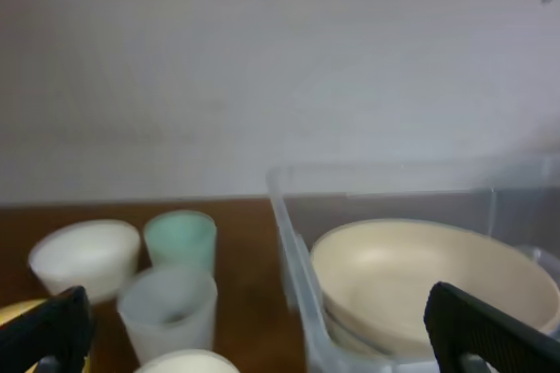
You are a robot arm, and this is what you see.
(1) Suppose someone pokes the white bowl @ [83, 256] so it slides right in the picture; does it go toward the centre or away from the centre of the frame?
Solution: toward the centre
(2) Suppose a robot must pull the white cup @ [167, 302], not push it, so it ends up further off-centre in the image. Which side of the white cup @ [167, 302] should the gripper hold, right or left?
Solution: left
